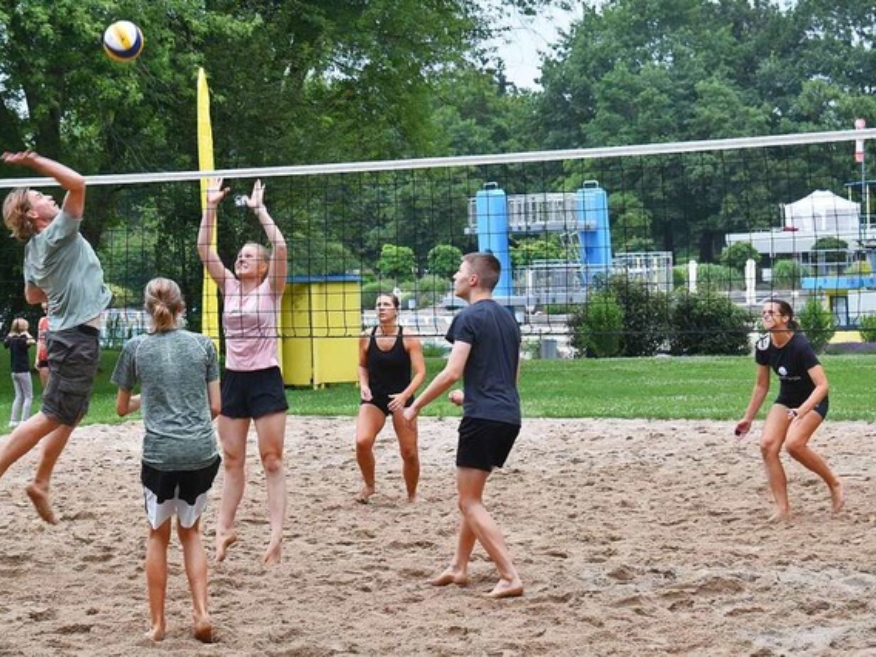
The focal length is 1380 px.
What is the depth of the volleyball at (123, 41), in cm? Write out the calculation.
Edge pixels: (101, 39), (144, 39)
Actual size ≈ 27.3 cm
Size in the image = 144 − 101 = 43 px
Distance from the camera = focal length × actual size / size in the image = 1380 × 27.3 / 43 = 876.1 cm
